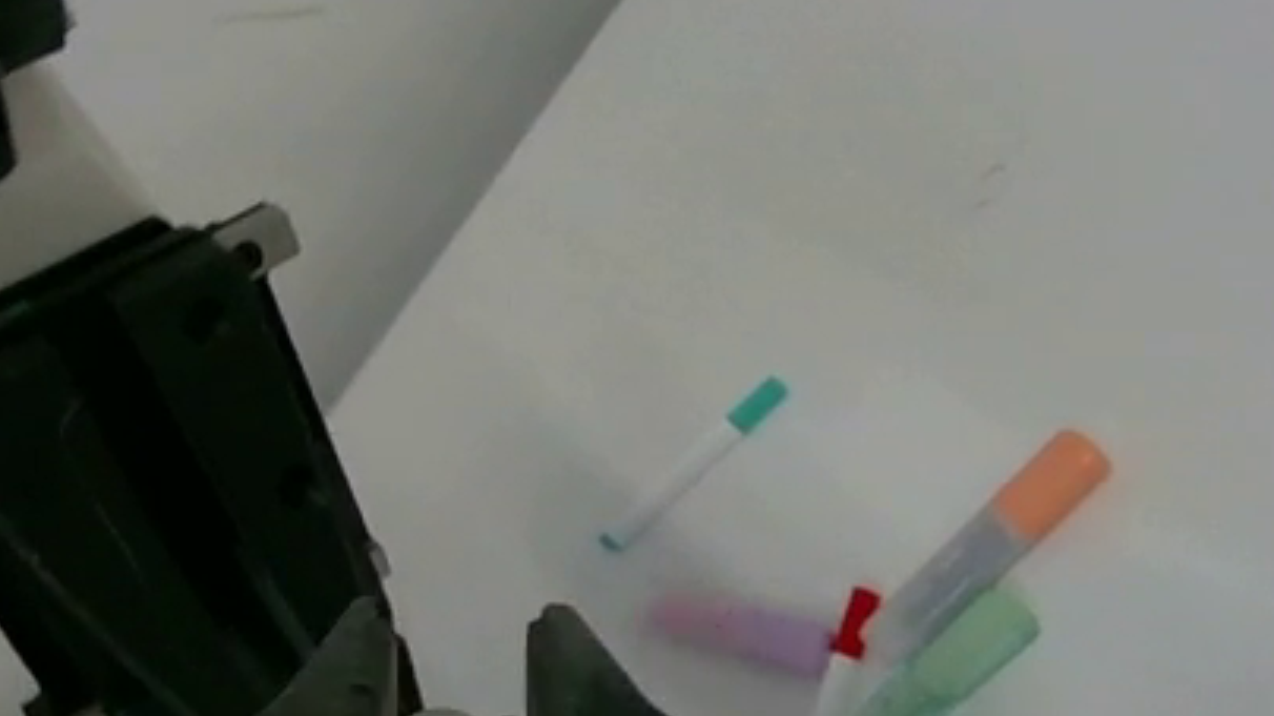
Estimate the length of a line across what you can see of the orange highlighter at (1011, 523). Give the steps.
Physical size ~ 12.4 cm
Opposite edges: (869, 661), (1094, 444)
Size in pixels = sqrt((1094 - 869)**2 + (661 - 444)**2) = 313 px
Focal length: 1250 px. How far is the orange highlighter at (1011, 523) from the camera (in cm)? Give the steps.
Distance from the camera = focal length * physical size / size in pixels = 1250 * 12.4 / 313 = 49.5 cm
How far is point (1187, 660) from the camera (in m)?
0.432
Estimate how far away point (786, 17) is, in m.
0.714
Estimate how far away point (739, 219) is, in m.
0.677
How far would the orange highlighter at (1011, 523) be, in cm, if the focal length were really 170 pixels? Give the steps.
Distance from the camera = focal length * physical size / size in pixels = 170 * 12.4 / 313 = 6.7 cm
